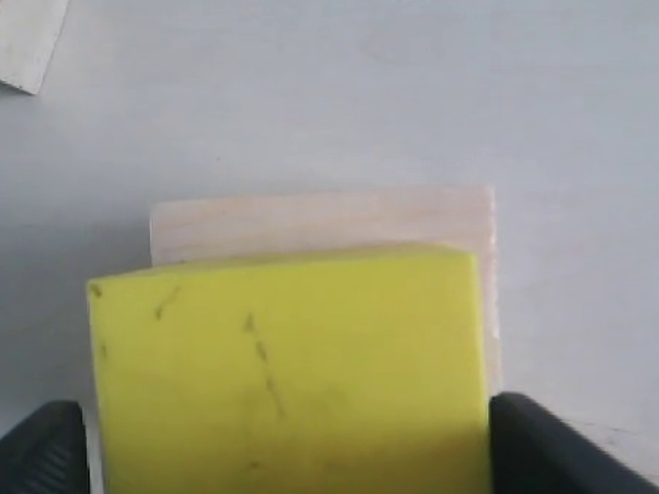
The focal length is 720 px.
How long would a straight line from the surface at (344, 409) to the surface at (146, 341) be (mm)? They're about 32 mm apart.
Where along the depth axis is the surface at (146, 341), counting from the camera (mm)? Roughly 109 mm.
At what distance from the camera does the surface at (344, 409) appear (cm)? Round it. About 11 cm from the camera.
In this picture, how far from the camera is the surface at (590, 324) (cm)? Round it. 25 cm, roughly.
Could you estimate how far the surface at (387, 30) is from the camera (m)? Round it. Maybe 0.24 m.
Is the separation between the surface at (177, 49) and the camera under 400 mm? yes
